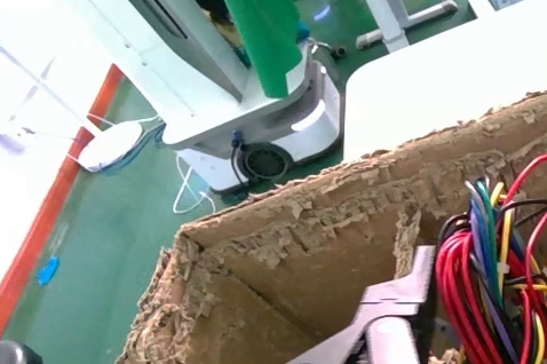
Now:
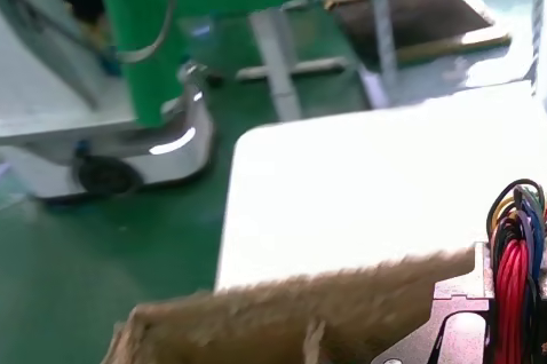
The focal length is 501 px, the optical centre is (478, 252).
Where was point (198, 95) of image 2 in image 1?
[322, 69]
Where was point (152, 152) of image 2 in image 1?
[293, 130]
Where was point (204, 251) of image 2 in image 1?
hidden
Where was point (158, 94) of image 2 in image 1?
[277, 64]
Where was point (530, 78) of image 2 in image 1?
out of view
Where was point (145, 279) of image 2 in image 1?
hidden
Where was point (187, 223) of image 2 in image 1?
hidden
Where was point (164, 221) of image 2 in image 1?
hidden
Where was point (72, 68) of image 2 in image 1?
[216, 65]
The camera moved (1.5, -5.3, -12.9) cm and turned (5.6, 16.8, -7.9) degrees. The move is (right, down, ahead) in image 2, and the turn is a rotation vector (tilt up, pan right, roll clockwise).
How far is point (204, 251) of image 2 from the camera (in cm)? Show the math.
Same point in image 1: hidden, so can't triangulate
Depth ≈ 165.9 cm
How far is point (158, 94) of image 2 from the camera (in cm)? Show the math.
Same point in image 1: (277, 64)
Lens distortion: small
Without the rotation = (277, 64) rotated by (-5.6, -16.8, 7.9) degrees = (121, 51)
Parallax in y = 51 - 94 = -43 px
Pixels from centre = 51 - 252 = -201 px
Depth = (focal length · move down - pixels from centre · move ahead) / parallax = (501 · (-5.3) - (-201) · (-12.9)) / (-43) = (-2655.3 - 2592.9) / (-43) = -5248.2 / (-43) = 122.1 cm
